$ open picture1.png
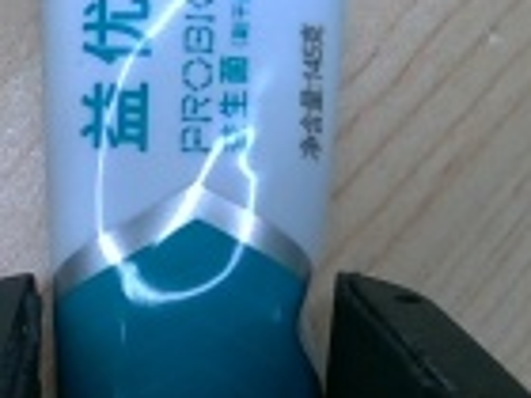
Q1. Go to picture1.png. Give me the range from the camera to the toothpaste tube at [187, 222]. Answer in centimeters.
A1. 8.5cm

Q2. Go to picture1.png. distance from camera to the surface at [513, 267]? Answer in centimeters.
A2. 12.5cm

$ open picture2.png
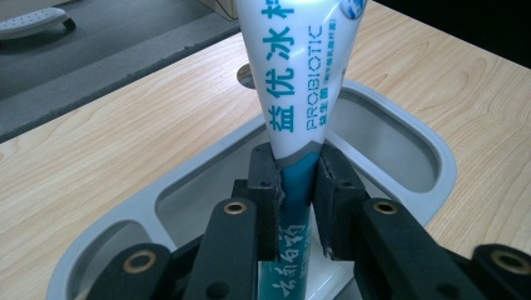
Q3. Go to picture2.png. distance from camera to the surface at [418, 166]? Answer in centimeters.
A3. 12.3cm

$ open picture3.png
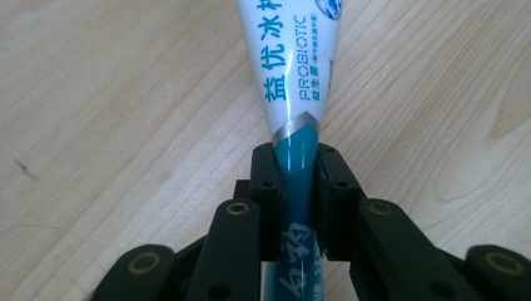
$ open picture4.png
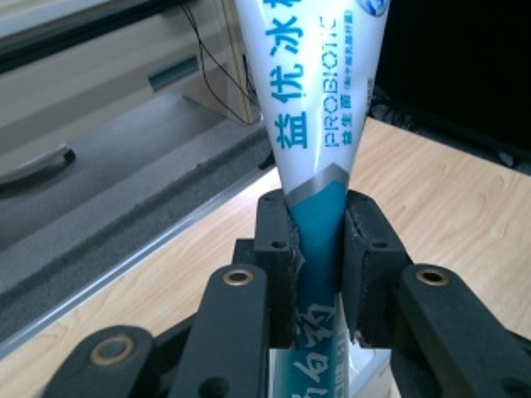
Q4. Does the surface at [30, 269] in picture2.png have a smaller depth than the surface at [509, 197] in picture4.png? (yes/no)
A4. yes

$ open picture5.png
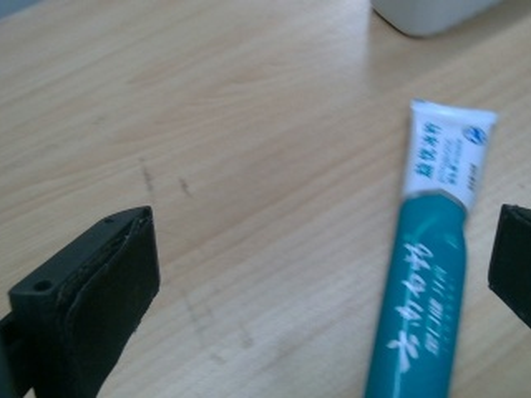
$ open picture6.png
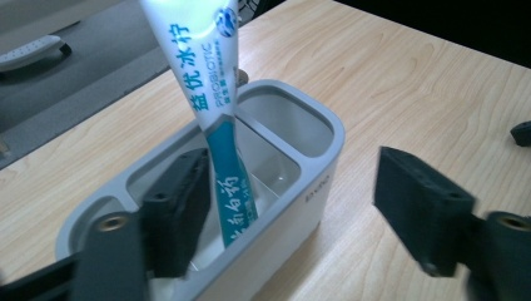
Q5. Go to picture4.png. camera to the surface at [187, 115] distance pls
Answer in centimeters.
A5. 192.5cm

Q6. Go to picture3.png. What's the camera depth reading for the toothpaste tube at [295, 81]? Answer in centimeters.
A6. 8.4cm

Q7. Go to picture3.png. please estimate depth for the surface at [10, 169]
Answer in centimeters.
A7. 15.2cm

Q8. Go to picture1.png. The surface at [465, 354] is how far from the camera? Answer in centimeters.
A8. 8.0cm

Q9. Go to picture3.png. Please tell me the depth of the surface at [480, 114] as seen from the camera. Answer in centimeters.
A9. 14.0cm

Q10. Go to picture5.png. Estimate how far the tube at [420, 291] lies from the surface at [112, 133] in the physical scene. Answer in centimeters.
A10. 23.0cm

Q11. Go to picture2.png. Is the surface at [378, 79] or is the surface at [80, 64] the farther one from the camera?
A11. the surface at [80, 64]

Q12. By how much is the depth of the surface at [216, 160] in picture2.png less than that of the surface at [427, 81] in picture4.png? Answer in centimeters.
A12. 112.2cm

